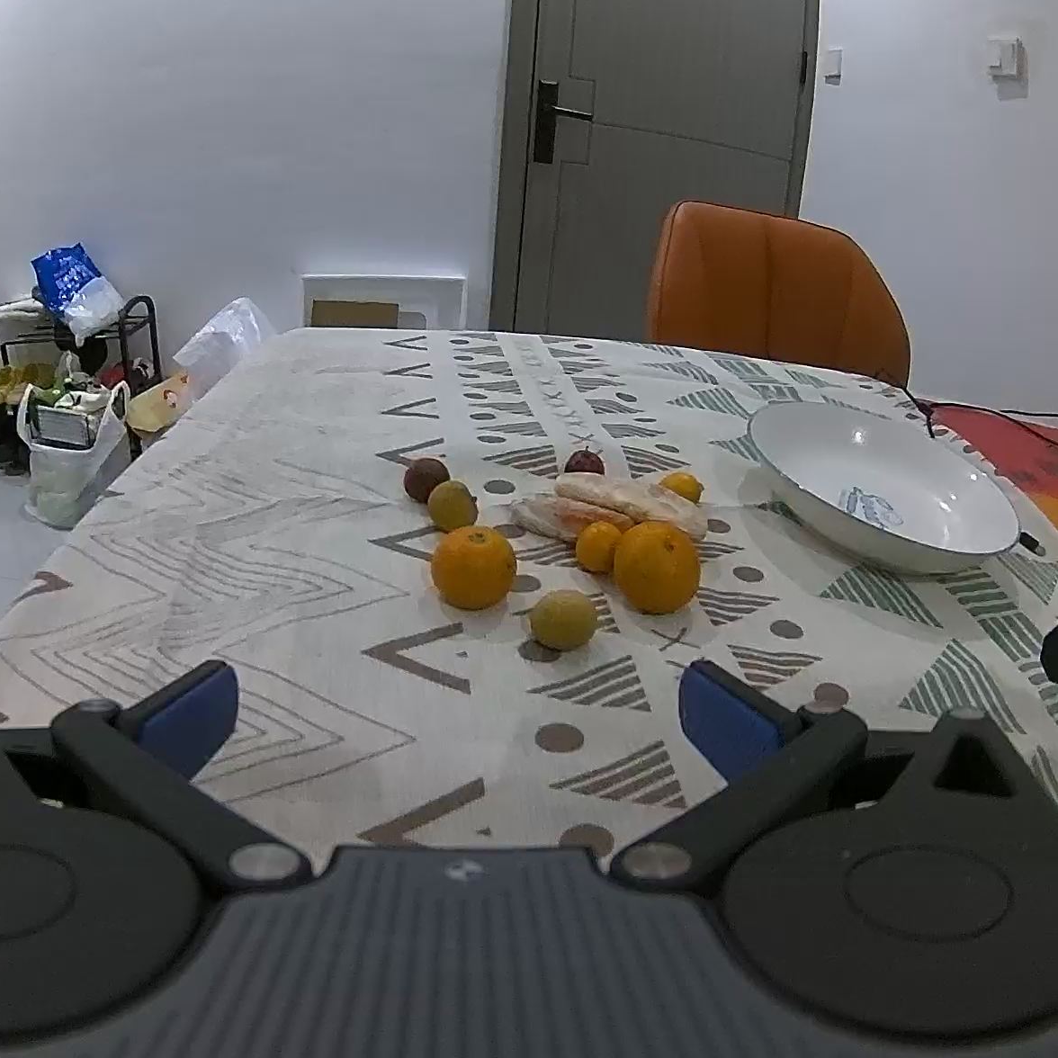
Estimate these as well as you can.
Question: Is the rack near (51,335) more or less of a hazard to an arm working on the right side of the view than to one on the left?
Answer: less

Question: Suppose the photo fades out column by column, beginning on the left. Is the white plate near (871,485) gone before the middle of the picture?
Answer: no

